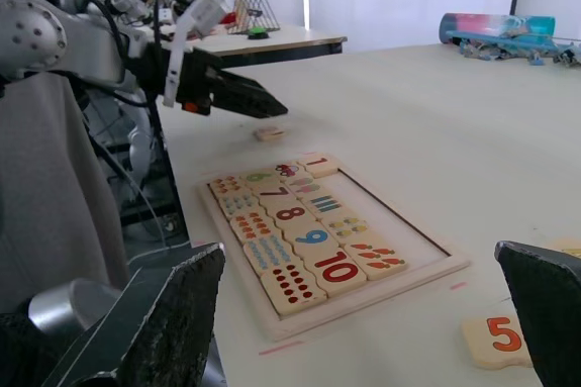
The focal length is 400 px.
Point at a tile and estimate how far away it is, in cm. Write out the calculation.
Pixel: (290, 287)
Endpoints: (271, 299), (314, 276)
Size in pixels = √((314 - 271)² + (299 - 276)²) = 49 px
True size ≈ 2.8 cm
Depth = focal length · true size / size in pixels = 400 · 2.8 / 49 = 22.9 cm
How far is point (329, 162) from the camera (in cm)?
36.8
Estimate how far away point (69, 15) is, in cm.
33.1
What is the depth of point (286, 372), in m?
0.182
